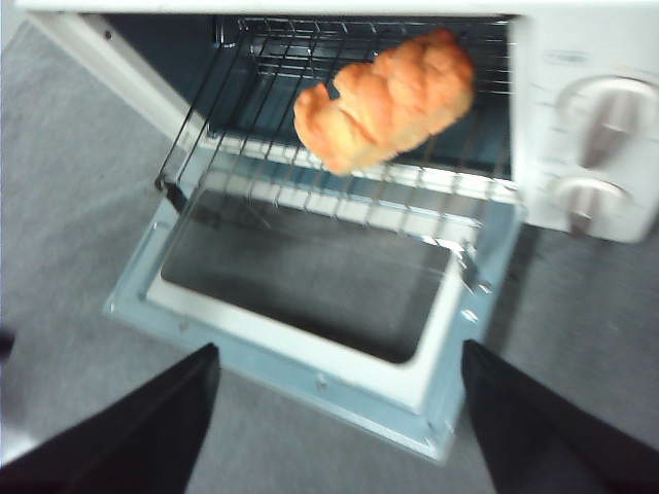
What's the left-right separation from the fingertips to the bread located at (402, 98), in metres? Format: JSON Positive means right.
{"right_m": 0.035}
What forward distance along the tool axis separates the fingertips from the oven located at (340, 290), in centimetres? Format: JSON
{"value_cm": 22.0}
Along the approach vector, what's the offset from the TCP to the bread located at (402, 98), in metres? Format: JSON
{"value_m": 0.166}
